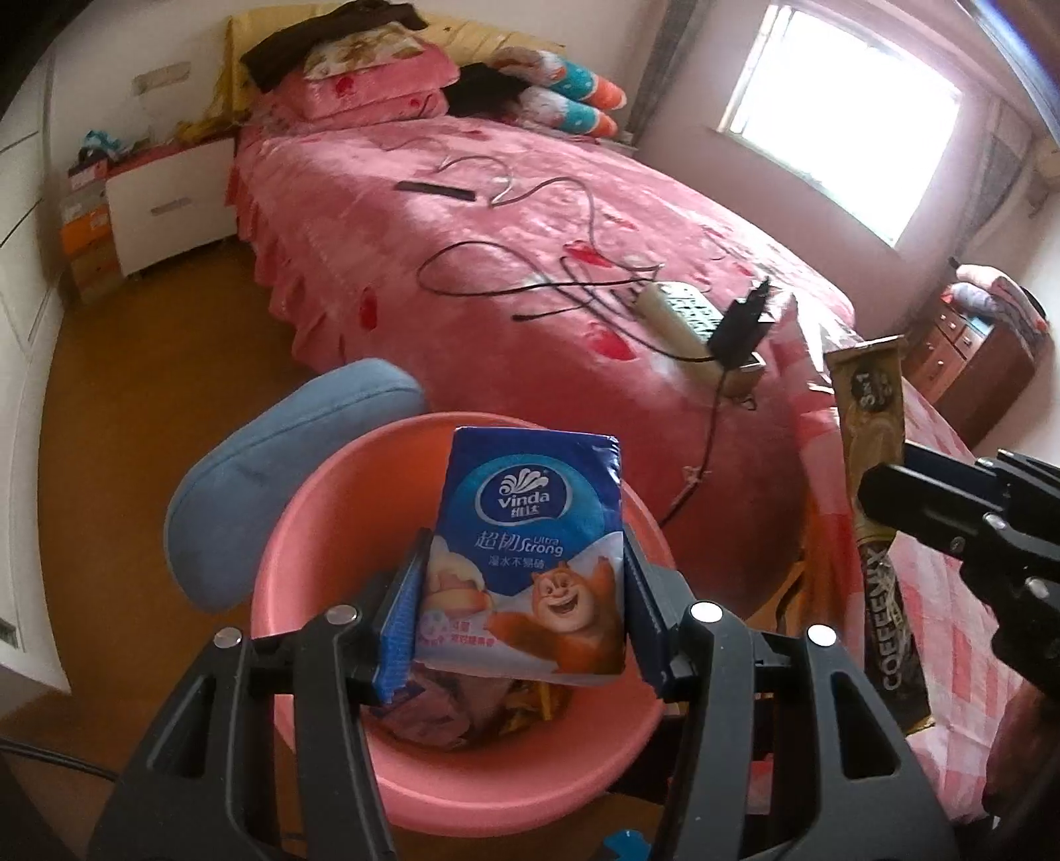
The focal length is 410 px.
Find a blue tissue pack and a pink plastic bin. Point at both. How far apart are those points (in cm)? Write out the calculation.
Blue tissue pack: pixel (521, 596), depth ≈ 9.3 cm
Pink plastic bin: pixel (351, 524), depth ≈ 20.6 cm
Offset in the image plane ≈ 9.5 cm
Depth offset = 20.6 − 9.3 = 11.3 cm
Straight-line distance = √(offset in the image plane² + depth offset²) = √(9.5² + 11.3²) = 14.8 cm
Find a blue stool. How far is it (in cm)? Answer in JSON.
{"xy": [226, 506], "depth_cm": 20.0}
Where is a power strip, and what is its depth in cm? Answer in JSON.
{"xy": [675, 309], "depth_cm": 43.2}
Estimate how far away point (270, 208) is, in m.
0.678
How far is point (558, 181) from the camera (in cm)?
83.6
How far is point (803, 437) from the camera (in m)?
0.214
